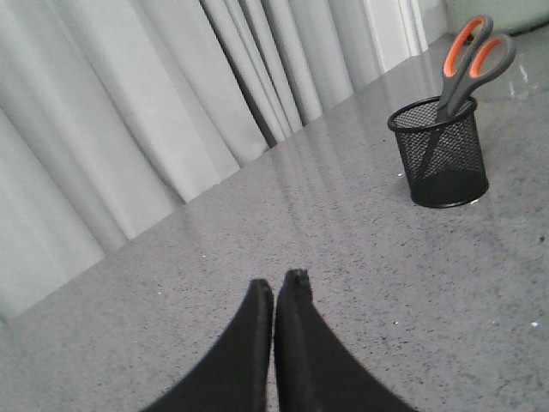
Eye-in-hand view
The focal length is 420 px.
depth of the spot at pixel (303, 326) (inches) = 3
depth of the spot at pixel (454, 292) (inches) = 13
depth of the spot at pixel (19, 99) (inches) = 23
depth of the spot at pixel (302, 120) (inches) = 37
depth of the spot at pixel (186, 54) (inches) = 29
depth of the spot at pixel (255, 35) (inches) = 33
